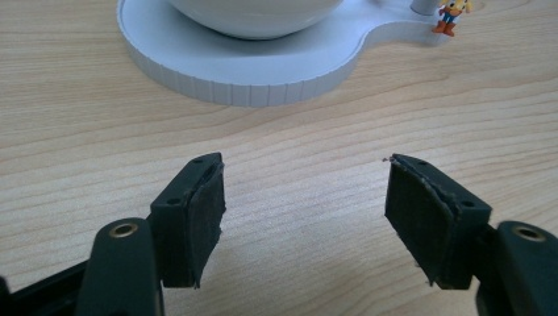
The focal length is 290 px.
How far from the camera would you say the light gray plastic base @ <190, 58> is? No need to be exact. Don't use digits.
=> Sixteen centimetres.
